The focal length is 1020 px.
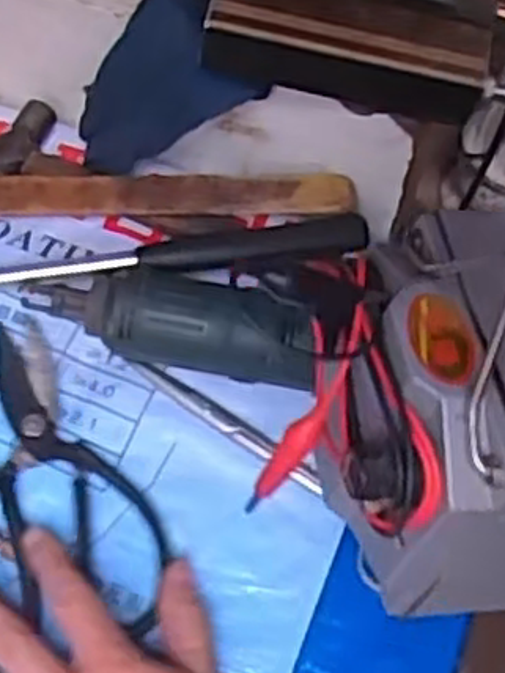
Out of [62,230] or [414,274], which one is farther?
[62,230]

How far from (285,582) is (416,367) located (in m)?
0.228

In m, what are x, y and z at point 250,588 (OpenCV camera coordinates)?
(-0.002, 0.123, 0.529)

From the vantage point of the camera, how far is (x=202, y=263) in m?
0.587

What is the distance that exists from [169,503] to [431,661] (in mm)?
145

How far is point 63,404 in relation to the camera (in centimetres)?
56.8

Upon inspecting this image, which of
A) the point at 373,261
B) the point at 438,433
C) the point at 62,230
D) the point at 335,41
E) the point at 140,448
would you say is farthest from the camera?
the point at 62,230

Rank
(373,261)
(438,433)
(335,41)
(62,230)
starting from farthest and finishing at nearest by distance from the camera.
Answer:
(62,230) > (335,41) > (373,261) > (438,433)

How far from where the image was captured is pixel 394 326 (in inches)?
13.55

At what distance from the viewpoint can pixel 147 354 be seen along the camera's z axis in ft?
1.849

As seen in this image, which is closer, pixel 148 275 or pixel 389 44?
pixel 389 44

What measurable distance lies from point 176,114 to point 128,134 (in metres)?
0.039

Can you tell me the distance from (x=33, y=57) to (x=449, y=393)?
1.384 ft

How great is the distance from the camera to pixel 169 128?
589 mm

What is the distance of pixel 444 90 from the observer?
1.691ft

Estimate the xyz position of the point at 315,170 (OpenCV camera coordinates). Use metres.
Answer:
(0.038, -0.099, 0.612)

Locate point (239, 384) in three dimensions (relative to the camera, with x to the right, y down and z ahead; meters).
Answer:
(-0.007, 0.025, 0.570)

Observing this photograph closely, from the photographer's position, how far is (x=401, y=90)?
52.1 cm

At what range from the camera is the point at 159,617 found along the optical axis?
0.515 metres

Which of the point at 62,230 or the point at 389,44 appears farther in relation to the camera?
the point at 62,230

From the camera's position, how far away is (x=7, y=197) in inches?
23.99

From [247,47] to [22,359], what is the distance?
0.213m

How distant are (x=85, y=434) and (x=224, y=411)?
7.7 cm
